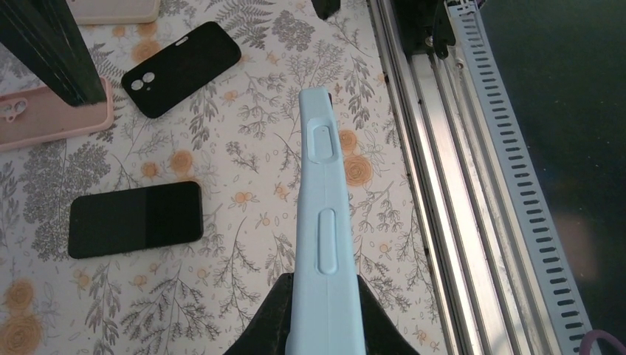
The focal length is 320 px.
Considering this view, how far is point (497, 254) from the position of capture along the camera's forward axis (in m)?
0.35

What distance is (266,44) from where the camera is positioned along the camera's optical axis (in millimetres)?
441

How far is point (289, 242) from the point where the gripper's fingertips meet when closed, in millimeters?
269

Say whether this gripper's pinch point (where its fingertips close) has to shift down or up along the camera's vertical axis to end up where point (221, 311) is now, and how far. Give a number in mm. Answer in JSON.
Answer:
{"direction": "down", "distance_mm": 109}

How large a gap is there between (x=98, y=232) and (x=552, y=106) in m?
0.57

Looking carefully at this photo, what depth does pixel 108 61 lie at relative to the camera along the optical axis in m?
0.43

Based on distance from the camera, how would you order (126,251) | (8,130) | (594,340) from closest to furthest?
(594,340), (126,251), (8,130)

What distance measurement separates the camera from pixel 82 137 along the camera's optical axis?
399mm

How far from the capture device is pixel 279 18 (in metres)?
0.45

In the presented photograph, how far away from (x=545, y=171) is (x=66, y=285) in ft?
1.85

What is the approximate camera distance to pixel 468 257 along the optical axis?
35.2 centimetres

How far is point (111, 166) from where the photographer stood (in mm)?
388

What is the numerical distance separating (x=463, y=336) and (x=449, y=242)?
97mm

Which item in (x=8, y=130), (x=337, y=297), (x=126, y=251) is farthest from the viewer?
(x=8, y=130)

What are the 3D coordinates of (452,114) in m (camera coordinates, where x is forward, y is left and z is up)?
(0.405, -0.175, 0.079)

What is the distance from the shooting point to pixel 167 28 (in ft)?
1.47

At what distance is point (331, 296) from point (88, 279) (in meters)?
0.39

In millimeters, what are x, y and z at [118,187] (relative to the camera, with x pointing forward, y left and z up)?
(379, 234, -13)

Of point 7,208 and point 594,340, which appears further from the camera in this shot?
point 7,208

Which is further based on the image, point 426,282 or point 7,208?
point 7,208

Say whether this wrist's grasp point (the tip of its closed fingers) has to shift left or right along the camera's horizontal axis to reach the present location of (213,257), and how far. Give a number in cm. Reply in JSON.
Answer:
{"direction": "left", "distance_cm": 11.4}

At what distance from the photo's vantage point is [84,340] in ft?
1.08

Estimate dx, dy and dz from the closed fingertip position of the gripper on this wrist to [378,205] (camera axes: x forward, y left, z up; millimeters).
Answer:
(278, -73, 1)

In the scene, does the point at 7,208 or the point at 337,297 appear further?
the point at 7,208

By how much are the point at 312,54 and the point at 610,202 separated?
403 mm

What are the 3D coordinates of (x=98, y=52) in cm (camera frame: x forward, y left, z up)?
(43.7, 29.8, 17.2)

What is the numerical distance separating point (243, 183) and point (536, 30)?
1.482ft
